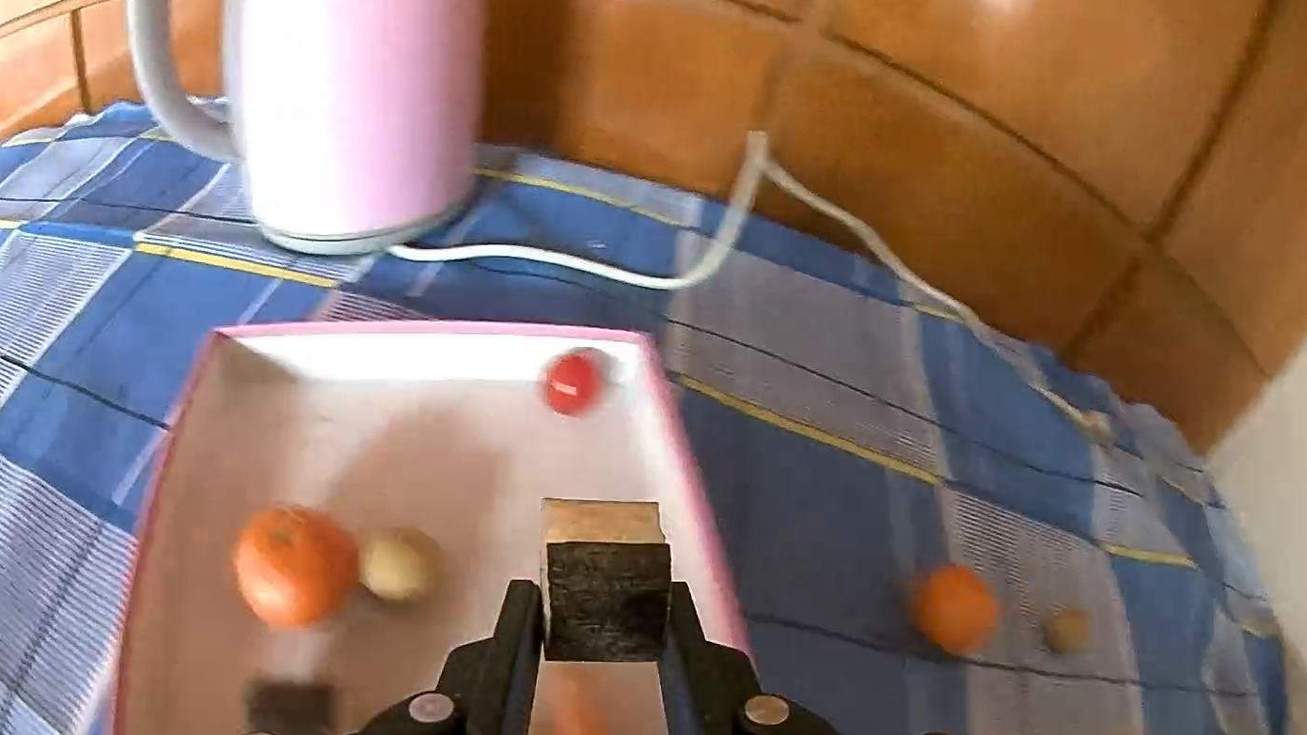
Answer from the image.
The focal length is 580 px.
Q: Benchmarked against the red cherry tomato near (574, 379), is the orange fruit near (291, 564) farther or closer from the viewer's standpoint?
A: closer
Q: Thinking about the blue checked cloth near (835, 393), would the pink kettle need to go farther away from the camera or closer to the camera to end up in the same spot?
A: farther
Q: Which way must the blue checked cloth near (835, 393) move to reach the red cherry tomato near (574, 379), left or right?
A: left
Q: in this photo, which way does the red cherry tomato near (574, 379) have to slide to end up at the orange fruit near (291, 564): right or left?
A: left
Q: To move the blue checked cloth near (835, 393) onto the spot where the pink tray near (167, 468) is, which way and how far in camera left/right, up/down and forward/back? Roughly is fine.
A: 0.29 m left, 0.04 m down and 0.14 m back
